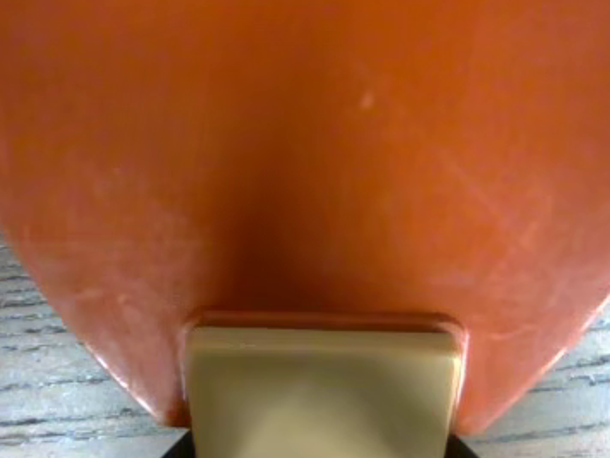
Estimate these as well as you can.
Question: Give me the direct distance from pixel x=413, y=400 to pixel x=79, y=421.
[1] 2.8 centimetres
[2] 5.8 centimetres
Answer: 2

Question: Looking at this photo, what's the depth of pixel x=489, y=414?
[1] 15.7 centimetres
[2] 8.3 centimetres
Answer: 2

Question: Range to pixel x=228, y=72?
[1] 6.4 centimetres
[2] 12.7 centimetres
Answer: 1

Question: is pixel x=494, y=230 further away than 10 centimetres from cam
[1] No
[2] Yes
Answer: 1

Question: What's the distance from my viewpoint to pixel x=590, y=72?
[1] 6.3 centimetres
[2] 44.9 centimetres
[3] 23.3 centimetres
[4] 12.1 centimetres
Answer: 1

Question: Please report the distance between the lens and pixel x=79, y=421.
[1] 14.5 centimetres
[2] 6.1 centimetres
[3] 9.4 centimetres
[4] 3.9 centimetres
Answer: 3

